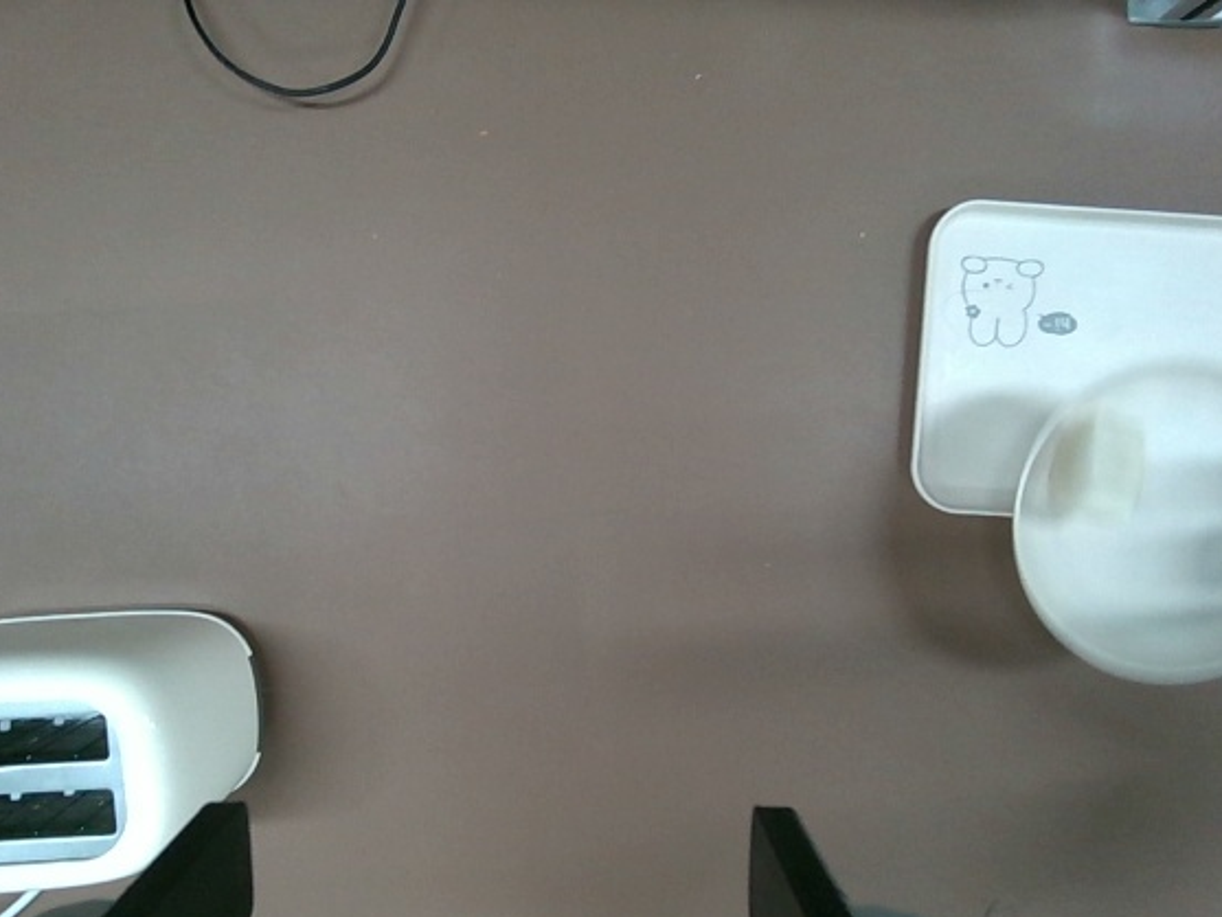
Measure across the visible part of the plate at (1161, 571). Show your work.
Real size ≈ 22.6 cm
Edges: (1130, 371), (1130, 678)
Apparent size = 678 − 371 = 307 px
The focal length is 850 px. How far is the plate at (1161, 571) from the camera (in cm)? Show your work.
Depth = focal length × real size ÷ apparent size = 850 × 22.6 ÷ 307 = 62.6 cm
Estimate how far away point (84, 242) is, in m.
0.59
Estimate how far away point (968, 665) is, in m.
0.63
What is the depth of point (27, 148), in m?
0.58
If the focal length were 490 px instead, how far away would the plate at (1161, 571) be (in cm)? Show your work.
Depth = focal length × real size ÷ apparent size = 490 × 22.6 ÷ 307 = 36.1 cm
